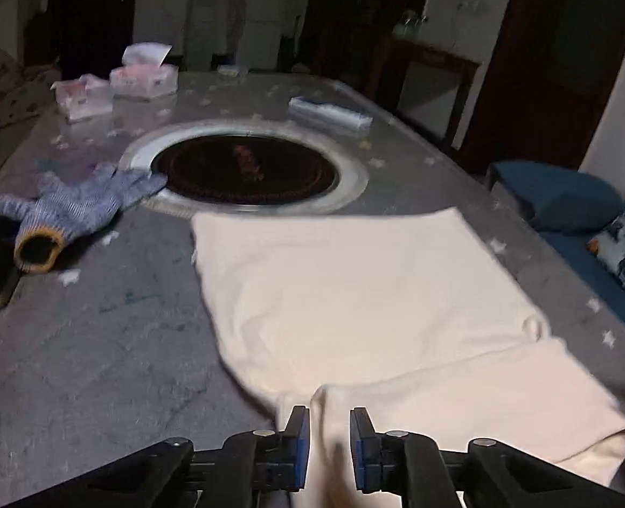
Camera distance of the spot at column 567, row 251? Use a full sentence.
In this image, the depth of the spot at column 567, row 251 is roughly 116.7 cm.

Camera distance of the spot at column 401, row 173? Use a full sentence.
In this image, the depth of the spot at column 401, row 173 is roughly 55.2 cm.

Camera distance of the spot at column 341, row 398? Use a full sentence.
In this image, the depth of the spot at column 341, row 398 is roughly 19.5 cm.

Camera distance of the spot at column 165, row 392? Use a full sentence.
In this image, the depth of the spot at column 165, row 392 is roughly 21.6 cm.

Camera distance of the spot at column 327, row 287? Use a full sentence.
In this image, the depth of the spot at column 327, row 287 is roughly 30.9 cm.

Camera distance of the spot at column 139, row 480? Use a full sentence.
In this image, the depth of the spot at column 139, row 480 is roughly 6.9 cm.

